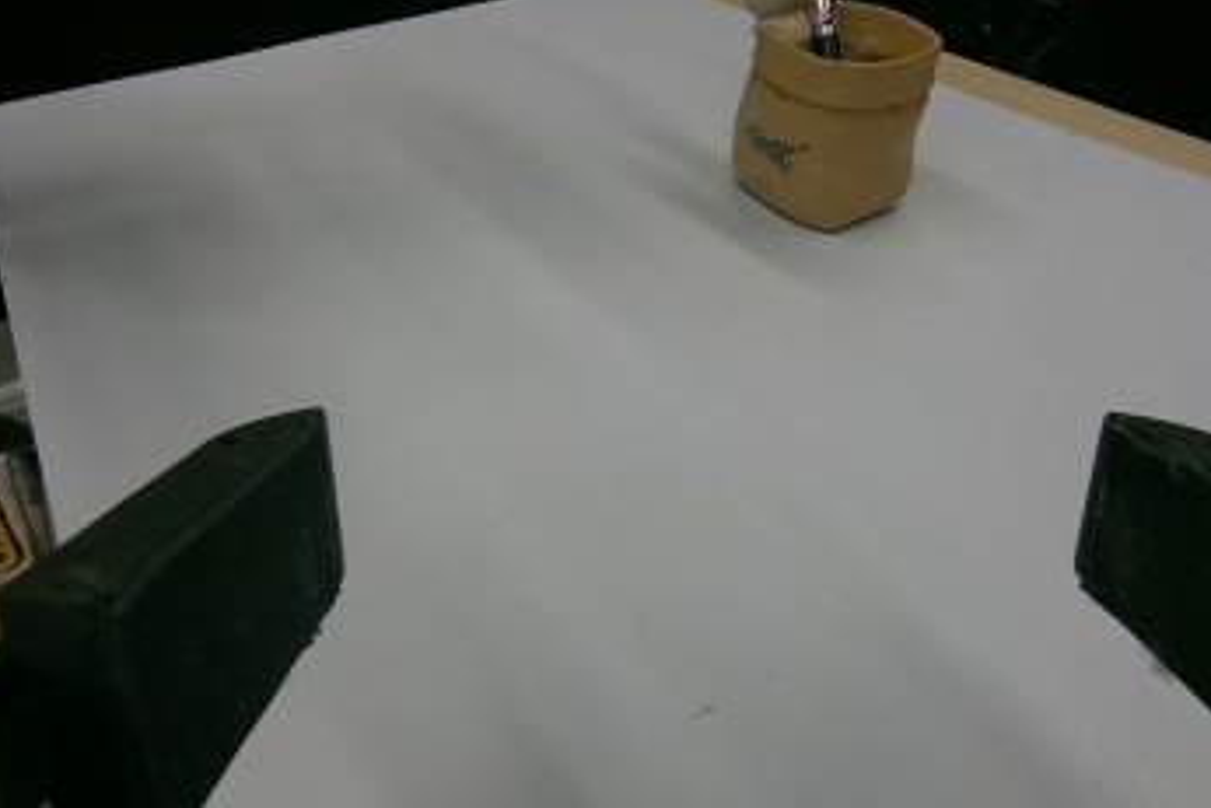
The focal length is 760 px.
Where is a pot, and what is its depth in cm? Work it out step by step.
Pixel: (831, 117)
Endpoints: (745, 91), (914, 133)
Size in pixels = √((914 - 745)² + (133 - 91)²) = 174 px
Actual size ≈ 7.5 cm
Depth = focal length · actual size / size in pixels = 760 · 7.5 / 174 = 32.8 cm
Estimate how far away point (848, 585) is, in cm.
21.0
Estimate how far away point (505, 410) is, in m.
0.26
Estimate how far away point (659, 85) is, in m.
0.47
